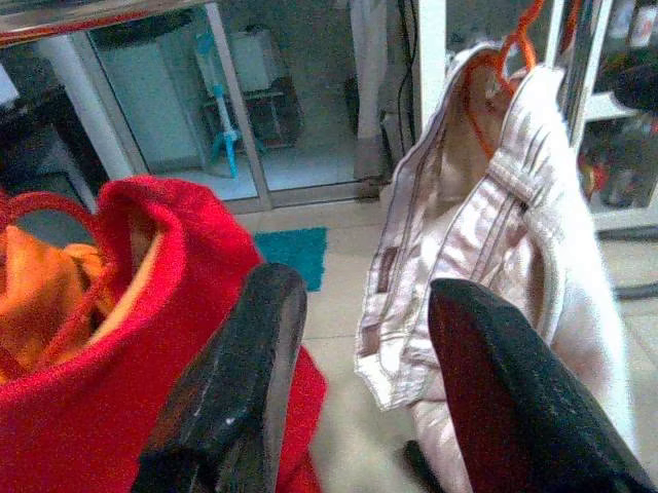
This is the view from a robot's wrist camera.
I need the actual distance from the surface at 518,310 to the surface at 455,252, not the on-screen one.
About 26.1 centimeters
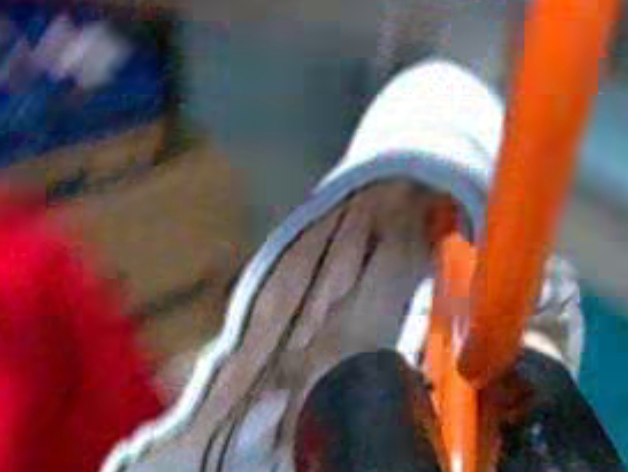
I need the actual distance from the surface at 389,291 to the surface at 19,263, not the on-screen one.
About 21.7 centimeters
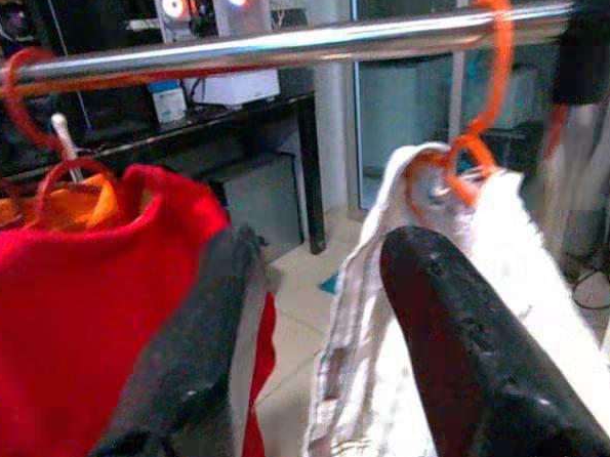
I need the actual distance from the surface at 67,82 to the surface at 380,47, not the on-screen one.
About 20.9 centimeters
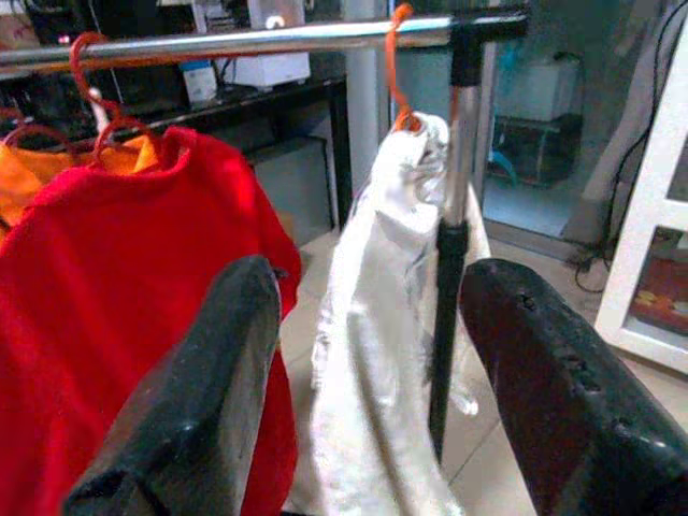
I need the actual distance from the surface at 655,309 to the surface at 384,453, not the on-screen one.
About 104.7 centimeters
